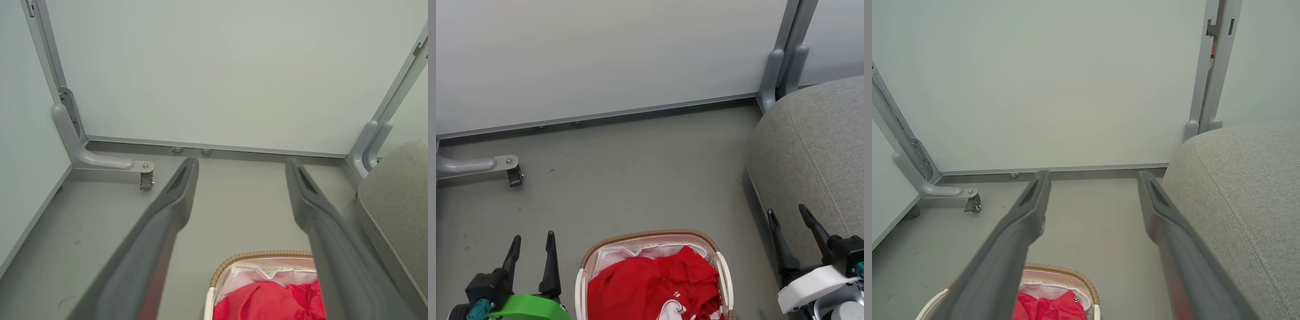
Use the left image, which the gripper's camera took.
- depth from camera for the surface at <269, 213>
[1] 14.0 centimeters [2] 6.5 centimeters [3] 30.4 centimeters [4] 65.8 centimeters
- [4] 65.8 centimeters
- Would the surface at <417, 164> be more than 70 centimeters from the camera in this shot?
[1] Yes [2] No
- [2] No
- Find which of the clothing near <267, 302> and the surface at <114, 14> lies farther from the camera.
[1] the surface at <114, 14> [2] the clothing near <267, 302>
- [1] the surface at <114, 14>
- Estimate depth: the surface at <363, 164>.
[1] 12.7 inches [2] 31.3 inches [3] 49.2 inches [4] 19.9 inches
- [2] 31.3 inches
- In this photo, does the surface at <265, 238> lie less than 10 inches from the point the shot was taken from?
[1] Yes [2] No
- [2] No
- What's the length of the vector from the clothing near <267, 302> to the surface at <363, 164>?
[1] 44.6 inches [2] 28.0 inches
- [2] 28.0 inches
